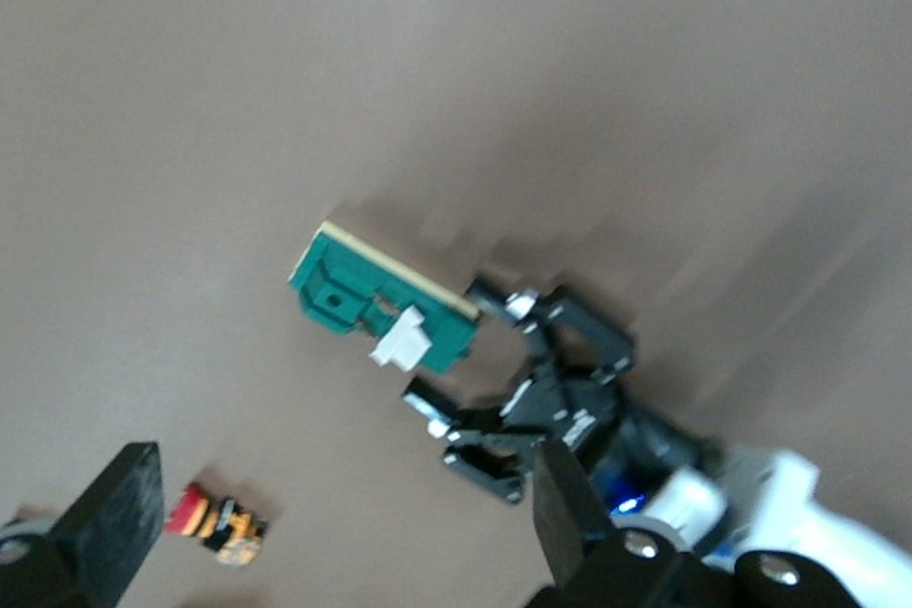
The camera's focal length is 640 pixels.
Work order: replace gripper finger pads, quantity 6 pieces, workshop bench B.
Please report the distance between the lens and the spot at (367, 302). No need to be exact.
I'd say 0.38 m.
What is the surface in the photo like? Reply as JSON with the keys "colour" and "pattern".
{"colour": "greyish brown", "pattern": "plain"}
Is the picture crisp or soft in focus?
The picture is soft and slightly blurry.
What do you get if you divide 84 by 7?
Twelve
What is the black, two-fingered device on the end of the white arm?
It is a robotic gripper.
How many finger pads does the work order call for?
6 pieces
